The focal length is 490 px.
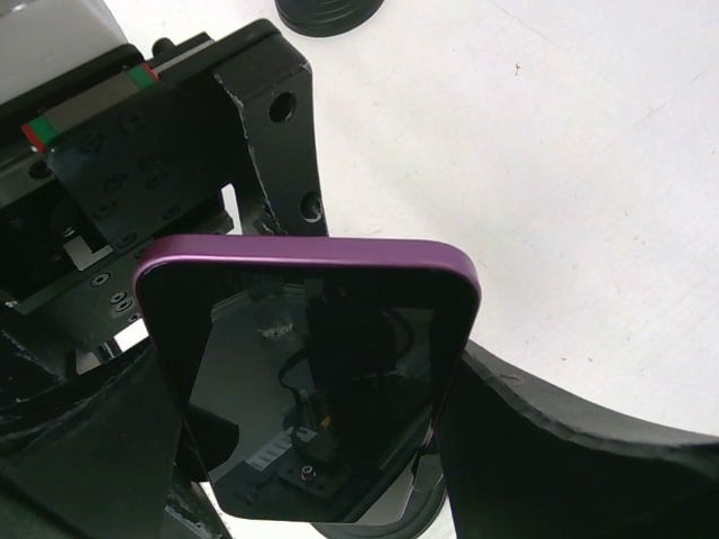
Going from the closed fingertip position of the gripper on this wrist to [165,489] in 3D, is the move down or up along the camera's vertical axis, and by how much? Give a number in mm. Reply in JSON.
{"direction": "down", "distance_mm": 37}

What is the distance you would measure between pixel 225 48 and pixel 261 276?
5.2cm

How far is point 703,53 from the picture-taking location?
39.5 centimetres

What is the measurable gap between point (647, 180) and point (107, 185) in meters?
0.380

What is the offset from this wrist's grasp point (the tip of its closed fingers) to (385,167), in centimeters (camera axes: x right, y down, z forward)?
(3.8, -10.2, 25.8)

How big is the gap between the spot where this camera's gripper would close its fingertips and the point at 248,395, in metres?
0.035

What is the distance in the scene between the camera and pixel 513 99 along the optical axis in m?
0.408

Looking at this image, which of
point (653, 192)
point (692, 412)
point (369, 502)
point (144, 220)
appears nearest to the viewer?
point (144, 220)

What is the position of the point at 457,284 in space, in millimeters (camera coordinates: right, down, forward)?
(18, 3, 94)

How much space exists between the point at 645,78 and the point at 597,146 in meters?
0.070

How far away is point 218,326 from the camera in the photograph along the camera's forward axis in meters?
0.103

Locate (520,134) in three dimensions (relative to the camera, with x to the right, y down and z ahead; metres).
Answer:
(0.126, -0.109, 0.398)

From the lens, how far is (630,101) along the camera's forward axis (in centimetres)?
39.2

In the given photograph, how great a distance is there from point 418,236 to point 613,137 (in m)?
0.166

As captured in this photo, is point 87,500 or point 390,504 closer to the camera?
point 87,500

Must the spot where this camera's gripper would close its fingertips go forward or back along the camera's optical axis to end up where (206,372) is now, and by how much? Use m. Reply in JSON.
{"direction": "back", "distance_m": 0.036}

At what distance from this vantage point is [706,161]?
370 millimetres

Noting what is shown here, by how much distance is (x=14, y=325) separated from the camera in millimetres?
97

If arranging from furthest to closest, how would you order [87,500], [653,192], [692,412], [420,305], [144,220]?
[653,192], [692,412], [144,220], [420,305], [87,500]

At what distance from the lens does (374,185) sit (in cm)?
40.4

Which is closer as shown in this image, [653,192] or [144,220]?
[144,220]

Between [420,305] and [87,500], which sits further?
[420,305]

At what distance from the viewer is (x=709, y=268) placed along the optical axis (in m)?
0.348

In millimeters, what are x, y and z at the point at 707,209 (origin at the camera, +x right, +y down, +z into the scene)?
(242, -42, 360)

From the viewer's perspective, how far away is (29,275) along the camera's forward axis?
0.122 m

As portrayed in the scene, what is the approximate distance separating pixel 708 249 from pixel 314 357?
34.8 cm
